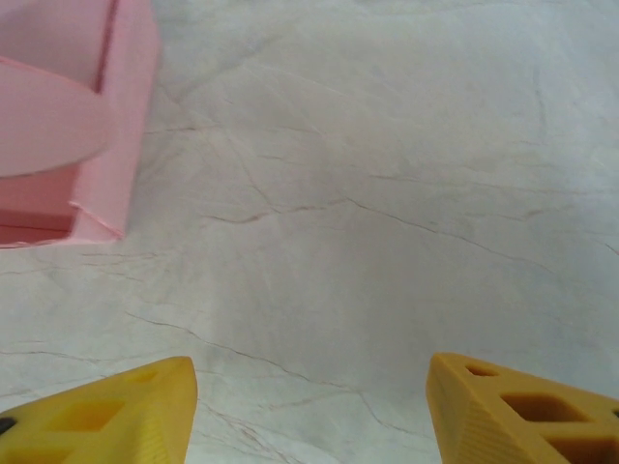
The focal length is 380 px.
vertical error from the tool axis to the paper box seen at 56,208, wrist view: up: 0.9 cm
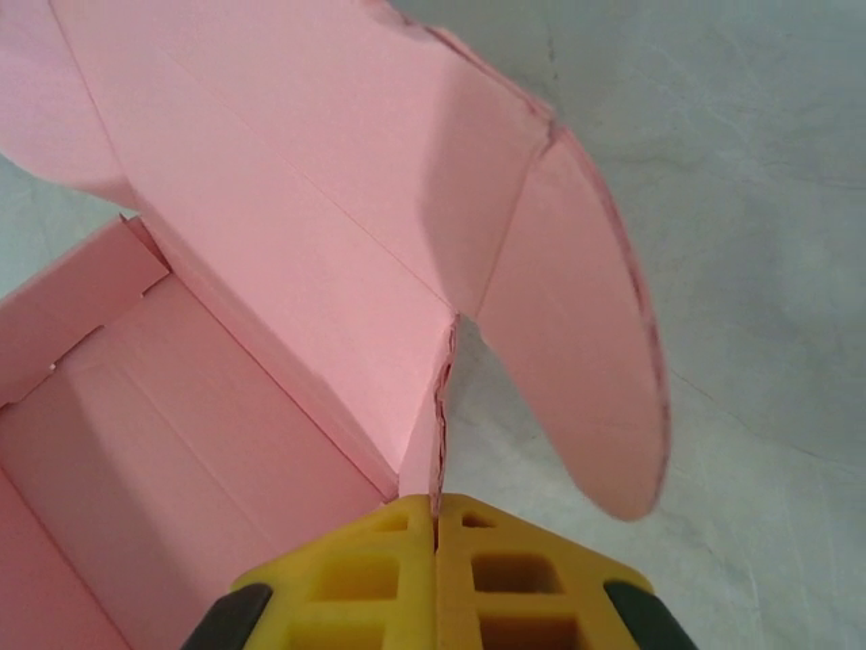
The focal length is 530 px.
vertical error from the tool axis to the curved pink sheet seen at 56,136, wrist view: up: 5.3 cm
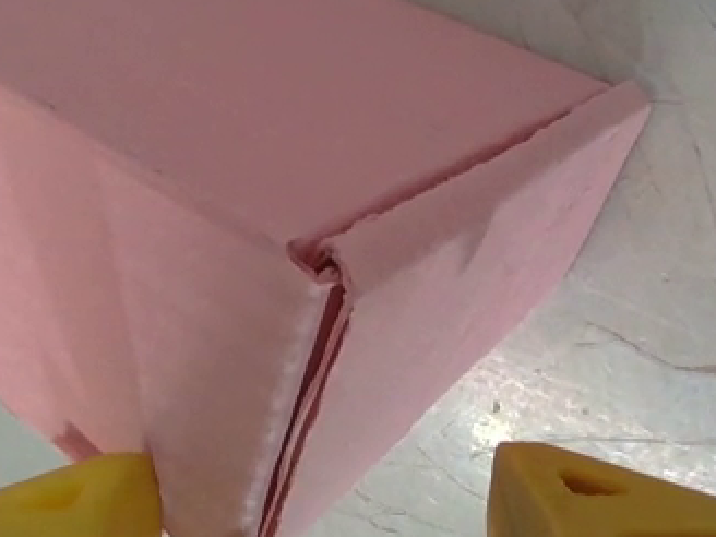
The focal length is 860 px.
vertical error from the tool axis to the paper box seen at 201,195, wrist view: up: 3.5 cm
